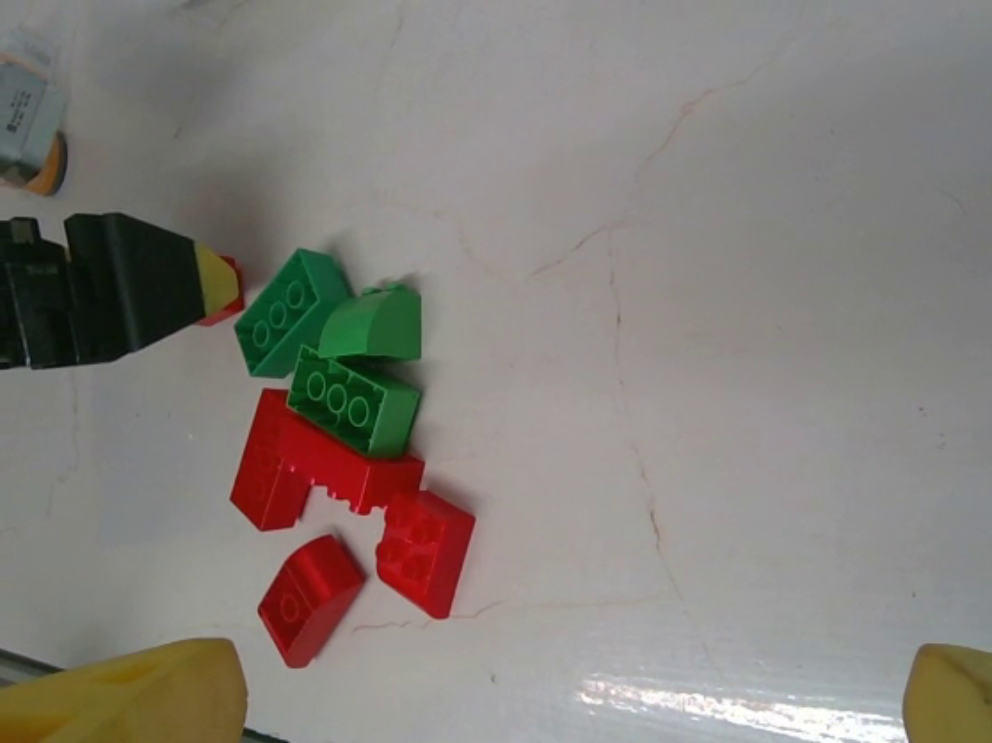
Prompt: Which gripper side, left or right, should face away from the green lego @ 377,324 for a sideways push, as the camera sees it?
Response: Right.

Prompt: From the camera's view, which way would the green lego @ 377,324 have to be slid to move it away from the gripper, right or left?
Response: Left.

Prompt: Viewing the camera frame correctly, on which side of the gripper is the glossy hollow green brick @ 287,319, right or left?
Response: Left.

